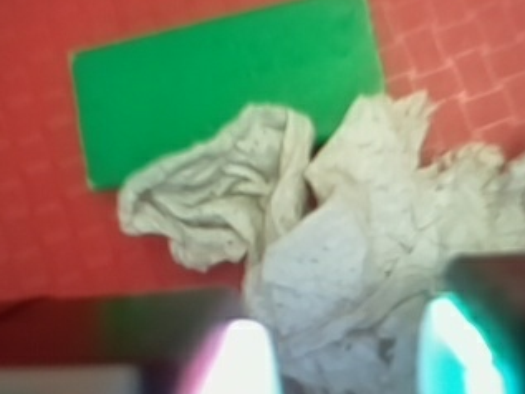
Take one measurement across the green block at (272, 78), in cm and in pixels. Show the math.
Physical span ~ 6.0 cm
Endpoints: (78, 124), (378, 54)
Span in the image = sqrt((378 - 78)**2 + (124 - 54)**2) = 308 px
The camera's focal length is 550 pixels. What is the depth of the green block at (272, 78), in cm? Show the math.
Depth = focal length * physical span / span in the image = 550 * 6.0 / 308 = 10.7 cm
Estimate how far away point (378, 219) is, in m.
0.10
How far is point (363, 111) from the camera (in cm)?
10.0
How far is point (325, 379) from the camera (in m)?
0.10
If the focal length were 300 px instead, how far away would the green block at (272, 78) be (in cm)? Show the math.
Depth = focal length * physical span / span in the image = 300 * 6.0 / 308 = 5.8 cm
